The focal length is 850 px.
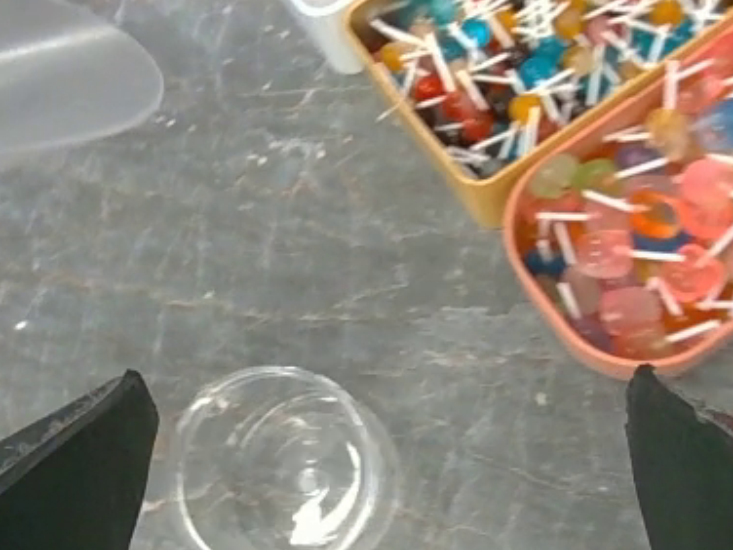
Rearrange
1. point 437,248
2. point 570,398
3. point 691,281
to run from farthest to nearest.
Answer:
point 437,248 > point 570,398 > point 691,281

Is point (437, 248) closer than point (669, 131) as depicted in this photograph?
No

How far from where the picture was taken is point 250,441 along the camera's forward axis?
15.33 inches

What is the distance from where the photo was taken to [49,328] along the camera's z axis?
43.8cm

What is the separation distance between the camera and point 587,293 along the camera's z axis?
34.1 cm

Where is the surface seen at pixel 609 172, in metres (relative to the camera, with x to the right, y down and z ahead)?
(0.101, -0.043, 0.348)

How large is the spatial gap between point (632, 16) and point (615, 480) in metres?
0.208

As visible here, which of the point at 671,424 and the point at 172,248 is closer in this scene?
the point at 671,424

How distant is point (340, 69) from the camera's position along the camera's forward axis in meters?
0.436

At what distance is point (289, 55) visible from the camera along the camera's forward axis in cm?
45.4

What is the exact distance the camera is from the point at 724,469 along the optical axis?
0.338 ft

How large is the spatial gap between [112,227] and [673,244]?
281mm

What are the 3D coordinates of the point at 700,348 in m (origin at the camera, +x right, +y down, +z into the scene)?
(0.125, 0.027, 0.308)

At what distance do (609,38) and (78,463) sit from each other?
331mm

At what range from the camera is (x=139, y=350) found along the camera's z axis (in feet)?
1.376

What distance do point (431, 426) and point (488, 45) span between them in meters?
0.181

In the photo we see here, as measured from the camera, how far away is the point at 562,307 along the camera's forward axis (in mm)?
342

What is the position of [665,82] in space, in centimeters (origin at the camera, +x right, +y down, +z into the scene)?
(12.5, -8.0, 34.7)

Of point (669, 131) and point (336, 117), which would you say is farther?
point (336, 117)

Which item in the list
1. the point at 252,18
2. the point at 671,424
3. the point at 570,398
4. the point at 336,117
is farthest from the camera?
the point at 252,18

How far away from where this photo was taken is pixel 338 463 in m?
0.375

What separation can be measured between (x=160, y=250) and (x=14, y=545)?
34.8 cm
